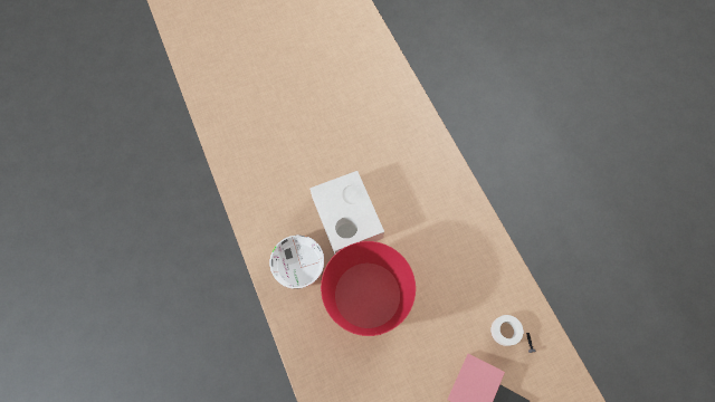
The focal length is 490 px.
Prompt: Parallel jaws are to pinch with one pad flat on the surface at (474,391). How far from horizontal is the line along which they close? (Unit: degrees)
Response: Approx. 79 degrees

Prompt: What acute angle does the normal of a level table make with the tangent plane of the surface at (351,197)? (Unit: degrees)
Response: Approx. 88 degrees

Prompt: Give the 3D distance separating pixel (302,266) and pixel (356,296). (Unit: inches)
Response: Approx. 5 inches

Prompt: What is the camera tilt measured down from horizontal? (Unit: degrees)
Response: Approx. 69 degrees

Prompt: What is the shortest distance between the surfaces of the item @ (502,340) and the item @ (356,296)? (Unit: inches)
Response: Approx. 7 inches

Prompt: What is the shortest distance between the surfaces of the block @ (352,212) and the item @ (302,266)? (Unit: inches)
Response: Approx. 1 inch

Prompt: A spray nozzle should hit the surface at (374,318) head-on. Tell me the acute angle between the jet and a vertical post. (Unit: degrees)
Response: Approx. 0 degrees

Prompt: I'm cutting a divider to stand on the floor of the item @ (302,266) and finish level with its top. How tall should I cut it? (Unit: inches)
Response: Approx. 1 inch

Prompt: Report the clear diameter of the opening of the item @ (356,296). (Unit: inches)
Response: Approx. 7 inches

